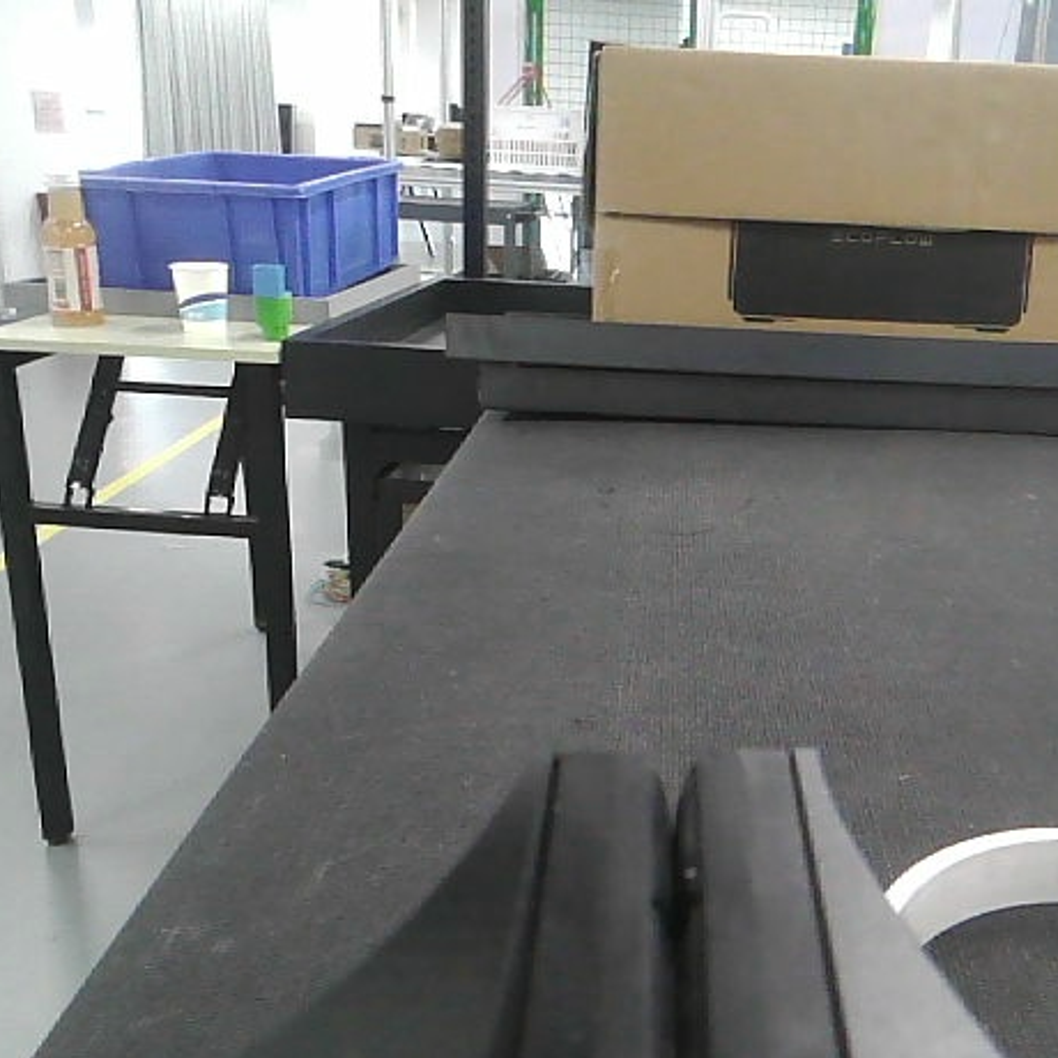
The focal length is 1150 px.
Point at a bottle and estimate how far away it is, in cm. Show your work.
Location: (72, 270)
Edge pixels: (62, 177), (78, 325)
Size in pixels = √((78 - 62)² + (325 - 177)²) = 149 px
Actual size ≈ 17.3 cm
Depth = focal length × actual size / size in pixels = 1150 × 17.3 / 149 = 133.5 cm
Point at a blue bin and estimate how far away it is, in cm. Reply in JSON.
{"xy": [318, 217], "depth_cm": 146.8}
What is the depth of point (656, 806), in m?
0.097
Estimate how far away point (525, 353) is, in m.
0.905
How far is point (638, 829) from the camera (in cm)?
9.3
